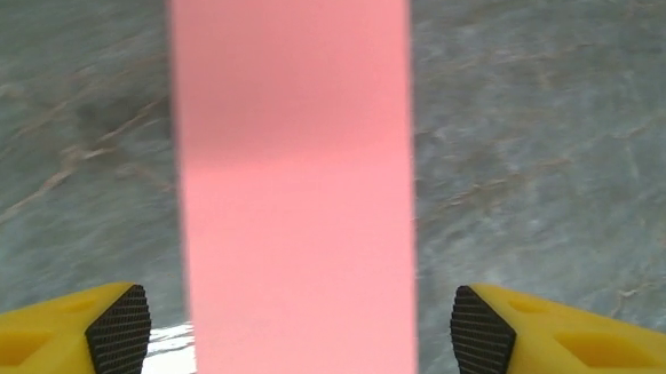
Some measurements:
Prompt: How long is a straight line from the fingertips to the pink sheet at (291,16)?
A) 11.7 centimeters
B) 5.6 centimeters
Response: A) 11.7 centimeters

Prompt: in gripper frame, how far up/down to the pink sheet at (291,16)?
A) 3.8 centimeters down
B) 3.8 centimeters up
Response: B) 3.8 centimeters up

